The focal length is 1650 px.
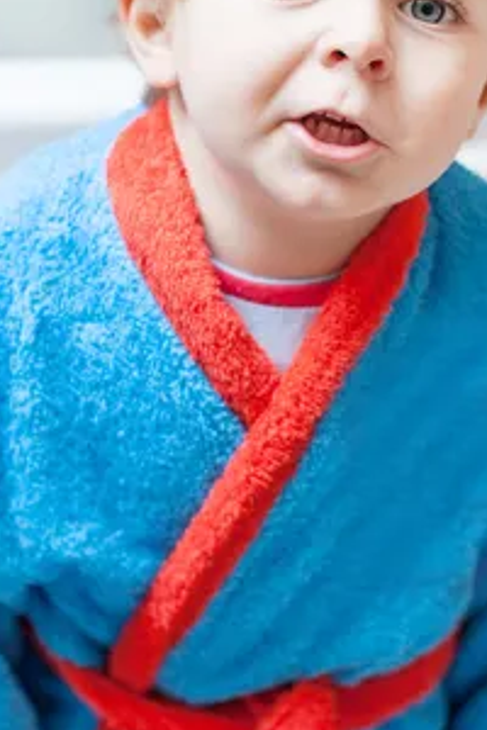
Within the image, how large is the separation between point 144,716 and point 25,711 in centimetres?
6

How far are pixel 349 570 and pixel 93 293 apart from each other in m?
0.16

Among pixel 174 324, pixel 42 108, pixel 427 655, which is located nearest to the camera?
pixel 174 324

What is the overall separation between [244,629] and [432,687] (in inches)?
5.1

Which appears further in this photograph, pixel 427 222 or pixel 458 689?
pixel 458 689

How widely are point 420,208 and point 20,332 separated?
0.17m

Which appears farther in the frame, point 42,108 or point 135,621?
point 42,108

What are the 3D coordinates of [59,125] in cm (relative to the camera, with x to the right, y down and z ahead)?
(-10, -13, 92)

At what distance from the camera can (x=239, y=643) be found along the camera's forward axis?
2.34ft

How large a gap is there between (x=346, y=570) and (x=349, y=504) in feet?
0.11

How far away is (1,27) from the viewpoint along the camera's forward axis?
160 centimetres

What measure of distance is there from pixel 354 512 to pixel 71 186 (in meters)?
0.18

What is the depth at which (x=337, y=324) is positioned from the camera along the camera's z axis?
666 millimetres

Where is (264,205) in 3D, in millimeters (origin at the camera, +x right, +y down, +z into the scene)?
(8, -62, 646)

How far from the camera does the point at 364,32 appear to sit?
0.57m

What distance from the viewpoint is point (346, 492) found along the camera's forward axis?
688mm

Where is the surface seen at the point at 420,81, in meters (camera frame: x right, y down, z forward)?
(0.06, -0.10, 0.59)

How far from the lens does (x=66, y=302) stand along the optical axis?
656 millimetres

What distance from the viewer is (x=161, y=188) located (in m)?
0.66

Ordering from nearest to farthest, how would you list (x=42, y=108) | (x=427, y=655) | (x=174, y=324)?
(x=174, y=324) → (x=427, y=655) → (x=42, y=108)

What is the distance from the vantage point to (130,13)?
668 mm

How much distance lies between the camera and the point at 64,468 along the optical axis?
675 millimetres
